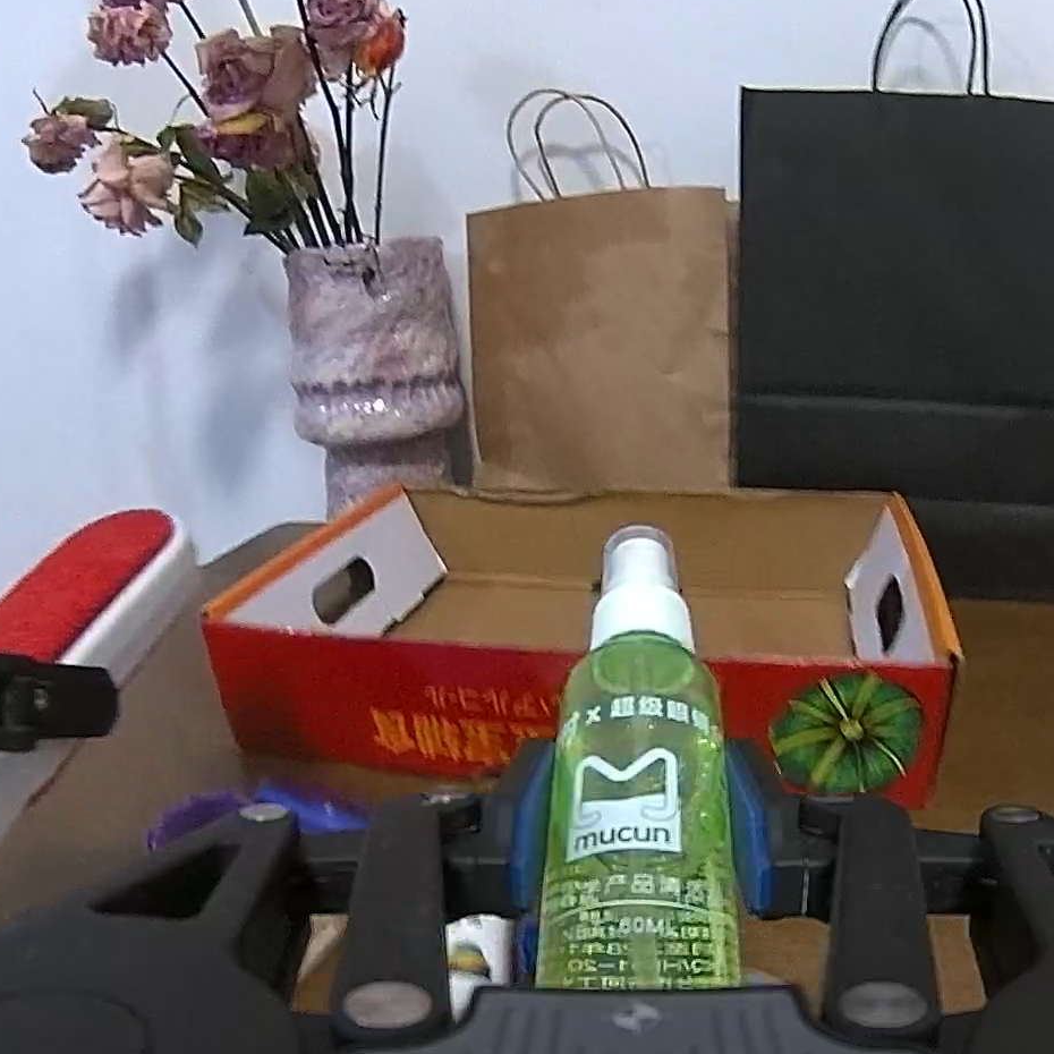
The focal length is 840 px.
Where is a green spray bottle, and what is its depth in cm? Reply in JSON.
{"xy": [639, 889], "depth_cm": 10.5}
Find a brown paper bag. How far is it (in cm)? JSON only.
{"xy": [602, 300], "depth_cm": 56.4}
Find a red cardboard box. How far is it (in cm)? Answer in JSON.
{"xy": [439, 608], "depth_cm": 52.9}
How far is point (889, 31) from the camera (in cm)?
49.6
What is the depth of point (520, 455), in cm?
62.0
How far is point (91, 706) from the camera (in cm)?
15.2
